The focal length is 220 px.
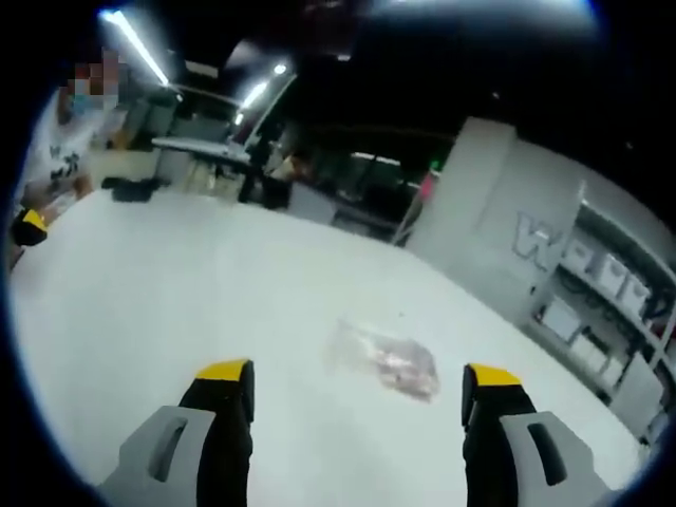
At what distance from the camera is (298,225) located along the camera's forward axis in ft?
2.054

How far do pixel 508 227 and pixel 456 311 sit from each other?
7.035 ft

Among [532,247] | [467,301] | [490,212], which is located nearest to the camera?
[467,301]

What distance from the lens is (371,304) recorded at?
35.8cm

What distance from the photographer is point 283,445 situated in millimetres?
104

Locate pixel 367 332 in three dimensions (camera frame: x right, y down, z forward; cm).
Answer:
(2.0, 8.9, 27.9)

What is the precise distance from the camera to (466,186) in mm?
2245

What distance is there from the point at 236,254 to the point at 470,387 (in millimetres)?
326

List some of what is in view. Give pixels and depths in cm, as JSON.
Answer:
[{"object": "resealable bag", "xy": [385, 359], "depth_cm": 23.7}]

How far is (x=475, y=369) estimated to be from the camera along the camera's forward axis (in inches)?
4.01

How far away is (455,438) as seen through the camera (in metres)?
0.150

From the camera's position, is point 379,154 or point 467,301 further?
point 379,154

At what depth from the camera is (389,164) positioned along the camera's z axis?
3183 mm

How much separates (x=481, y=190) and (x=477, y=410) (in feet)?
8.647

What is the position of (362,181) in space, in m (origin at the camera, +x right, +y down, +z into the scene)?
(0.186, -1.310, 3.447)

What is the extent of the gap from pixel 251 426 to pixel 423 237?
2673mm

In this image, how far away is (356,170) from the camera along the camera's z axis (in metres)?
3.526

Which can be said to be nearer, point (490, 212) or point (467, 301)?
point (467, 301)
